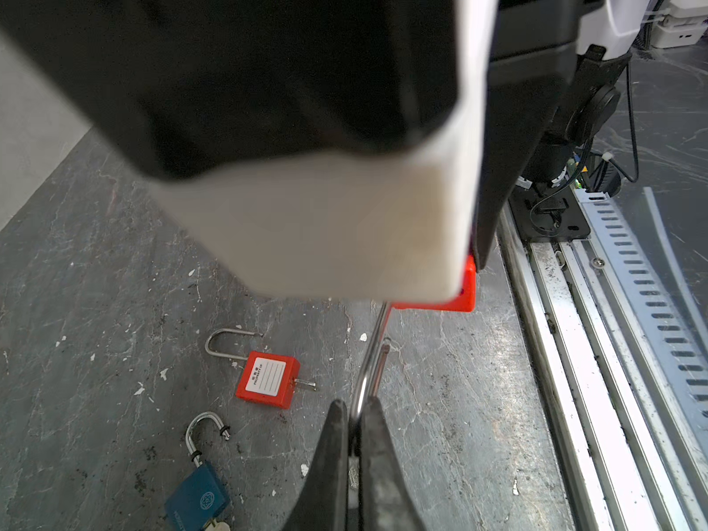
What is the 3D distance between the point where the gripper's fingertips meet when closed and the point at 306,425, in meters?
0.192

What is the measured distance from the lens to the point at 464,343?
11.20 inches

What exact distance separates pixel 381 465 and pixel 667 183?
0.475m

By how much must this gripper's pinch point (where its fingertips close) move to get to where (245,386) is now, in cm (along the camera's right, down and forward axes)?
(-9.5, 5.2, 17.1)

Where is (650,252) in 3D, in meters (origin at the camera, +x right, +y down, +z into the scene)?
(0.307, -0.013, 0.306)

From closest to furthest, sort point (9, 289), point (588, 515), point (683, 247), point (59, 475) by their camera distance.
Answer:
point (588, 515) < point (59, 475) < point (683, 247) < point (9, 289)

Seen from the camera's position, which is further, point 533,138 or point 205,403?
point 205,403

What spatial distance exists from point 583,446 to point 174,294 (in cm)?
41.7

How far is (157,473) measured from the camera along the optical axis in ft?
0.853

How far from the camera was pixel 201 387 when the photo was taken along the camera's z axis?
292 millimetres

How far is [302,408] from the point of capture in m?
0.272

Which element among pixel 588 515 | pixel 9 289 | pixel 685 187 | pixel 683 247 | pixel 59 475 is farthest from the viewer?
pixel 9 289

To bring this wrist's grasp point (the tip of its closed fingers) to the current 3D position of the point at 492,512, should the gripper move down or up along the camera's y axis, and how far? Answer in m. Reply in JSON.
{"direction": "down", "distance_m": 0.120}

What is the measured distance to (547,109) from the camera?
0.073m

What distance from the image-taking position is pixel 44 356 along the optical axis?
33.0 centimetres

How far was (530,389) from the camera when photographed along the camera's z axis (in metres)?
0.259

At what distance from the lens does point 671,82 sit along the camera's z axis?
43.7 centimetres

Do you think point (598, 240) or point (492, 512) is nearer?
point (492, 512)

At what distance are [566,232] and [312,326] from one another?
0.290 metres

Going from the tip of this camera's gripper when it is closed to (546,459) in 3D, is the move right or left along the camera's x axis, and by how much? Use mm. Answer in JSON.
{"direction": "right", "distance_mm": 148}

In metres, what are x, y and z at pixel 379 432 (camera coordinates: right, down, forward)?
(0.007, 0.041, 0.081)

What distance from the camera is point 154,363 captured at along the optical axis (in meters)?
0.311

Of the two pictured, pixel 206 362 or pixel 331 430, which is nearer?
pixel 331 430

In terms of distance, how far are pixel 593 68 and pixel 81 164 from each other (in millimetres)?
733

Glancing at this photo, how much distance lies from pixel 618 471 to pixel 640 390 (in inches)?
2.50

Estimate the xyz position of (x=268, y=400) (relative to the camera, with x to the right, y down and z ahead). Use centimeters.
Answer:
(-7.3, 10.7, 25.9)

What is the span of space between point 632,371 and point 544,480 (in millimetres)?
117
